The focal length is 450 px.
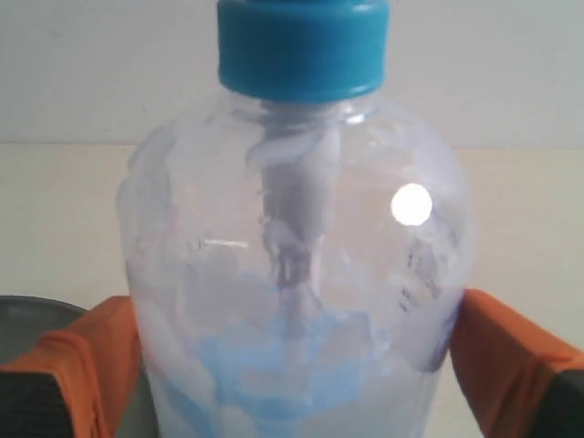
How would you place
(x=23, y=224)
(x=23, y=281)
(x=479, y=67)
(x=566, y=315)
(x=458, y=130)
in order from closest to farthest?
(x=566, y=315)
(x=23, y=281)
(x=23, y=224)
(x=479, y=67)
(x=458, y=130)

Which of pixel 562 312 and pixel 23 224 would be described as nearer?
pixel 562 312

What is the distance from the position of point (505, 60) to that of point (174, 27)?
13.55 inches

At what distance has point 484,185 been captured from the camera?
0.446m

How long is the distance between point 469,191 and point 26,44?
466 millimetres

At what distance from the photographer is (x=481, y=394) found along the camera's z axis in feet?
0.235

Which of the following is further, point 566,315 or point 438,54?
point 438,54

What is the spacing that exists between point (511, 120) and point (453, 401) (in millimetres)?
512

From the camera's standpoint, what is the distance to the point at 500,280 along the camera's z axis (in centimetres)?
32.9

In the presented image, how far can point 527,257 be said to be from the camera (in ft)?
1.152

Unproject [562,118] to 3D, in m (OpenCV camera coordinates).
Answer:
(0.306, -0.093, 0.511)

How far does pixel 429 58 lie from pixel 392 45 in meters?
0.042

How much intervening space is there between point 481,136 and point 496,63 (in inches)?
3.29

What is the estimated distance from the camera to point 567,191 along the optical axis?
437mm

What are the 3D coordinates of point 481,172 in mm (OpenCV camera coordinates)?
(197, -29, 468)

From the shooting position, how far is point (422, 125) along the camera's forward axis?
0.507 metres

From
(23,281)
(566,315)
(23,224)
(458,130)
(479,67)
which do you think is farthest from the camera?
(458,130)

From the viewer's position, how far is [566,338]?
0.284 m

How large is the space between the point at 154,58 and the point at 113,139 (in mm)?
111

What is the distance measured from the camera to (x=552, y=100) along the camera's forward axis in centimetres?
50.0

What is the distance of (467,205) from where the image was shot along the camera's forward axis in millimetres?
398

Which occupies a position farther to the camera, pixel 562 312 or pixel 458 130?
pixel 458 130

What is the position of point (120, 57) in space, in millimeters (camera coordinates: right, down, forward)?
(-178, -150, 475)
